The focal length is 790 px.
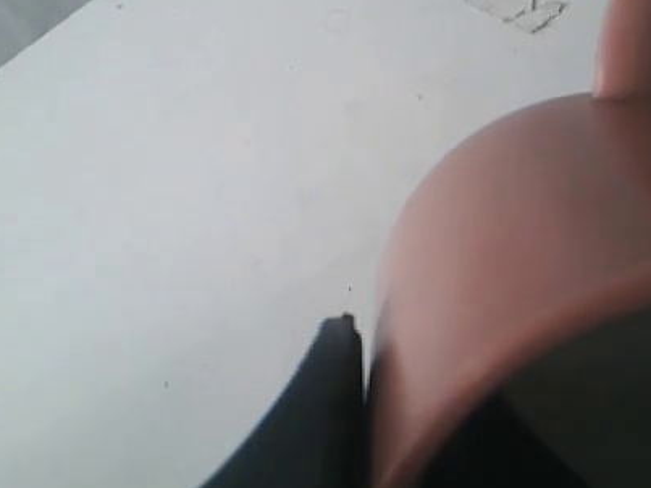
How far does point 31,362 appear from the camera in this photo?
0.417 meters

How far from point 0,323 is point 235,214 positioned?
144 mm

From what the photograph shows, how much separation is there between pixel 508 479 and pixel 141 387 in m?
0.320

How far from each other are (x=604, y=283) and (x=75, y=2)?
2.108 feet

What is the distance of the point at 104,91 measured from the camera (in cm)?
48.8

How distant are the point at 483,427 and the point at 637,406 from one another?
0.188 ft

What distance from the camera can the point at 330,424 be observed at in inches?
3.46

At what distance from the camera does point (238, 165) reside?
0.409 meters

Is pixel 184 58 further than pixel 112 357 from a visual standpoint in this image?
Yes

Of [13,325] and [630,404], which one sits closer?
[630,404]

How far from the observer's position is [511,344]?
0.078 meters

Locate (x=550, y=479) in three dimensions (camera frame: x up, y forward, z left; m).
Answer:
(-0.022, 0.077, -0.021)

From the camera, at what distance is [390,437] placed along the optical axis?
88 mm

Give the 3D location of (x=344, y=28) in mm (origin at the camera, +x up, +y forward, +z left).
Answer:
(115, 416, -10)

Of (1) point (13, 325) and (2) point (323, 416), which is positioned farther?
(1) point (13, 325)

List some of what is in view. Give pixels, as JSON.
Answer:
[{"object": "mug", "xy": [558, 233]}]

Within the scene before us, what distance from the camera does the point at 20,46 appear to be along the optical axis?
2.154 ft

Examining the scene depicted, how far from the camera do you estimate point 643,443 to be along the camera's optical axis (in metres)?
0.131
